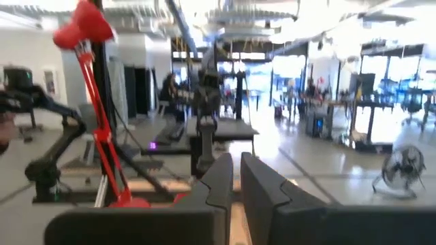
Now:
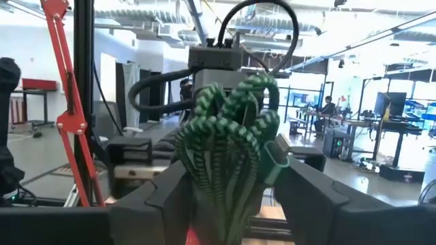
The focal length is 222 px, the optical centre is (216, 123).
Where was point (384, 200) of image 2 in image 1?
[358, 170]
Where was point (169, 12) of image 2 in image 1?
[149, 8]
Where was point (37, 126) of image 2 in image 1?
[26, 131]
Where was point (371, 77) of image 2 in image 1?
[347, 57]
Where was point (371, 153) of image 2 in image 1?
[348, 131]
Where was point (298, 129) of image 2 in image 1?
[282, 113]
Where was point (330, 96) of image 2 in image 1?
[310, 78]
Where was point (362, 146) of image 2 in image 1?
[340, 124]
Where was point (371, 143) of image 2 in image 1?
[348, 121]
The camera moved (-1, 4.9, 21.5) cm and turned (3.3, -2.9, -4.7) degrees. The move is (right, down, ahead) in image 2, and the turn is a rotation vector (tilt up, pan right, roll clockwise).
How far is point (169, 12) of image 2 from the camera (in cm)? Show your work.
Match in image 1: (149, 8)
Lens distortion: small
Without the rotation = (149, 8) rotated by (-3.3, 2.9, 4.7) degrees = (171, 21)
Parallax in y = 21 - 12 = 9 px, too small to triangulate
Depth by eye: about 429.0 cm
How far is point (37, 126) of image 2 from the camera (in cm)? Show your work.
Match in image 1: (26, 131)
Lens distortion: small
Without the rotation = (26, 131) rotated by (-3.3, 2.9, 4.7) degrees = (44, 129)
Parallax in x = 44 - 37 = 7 px, too small to triangulate
Depth by eye: about 488.0 cm
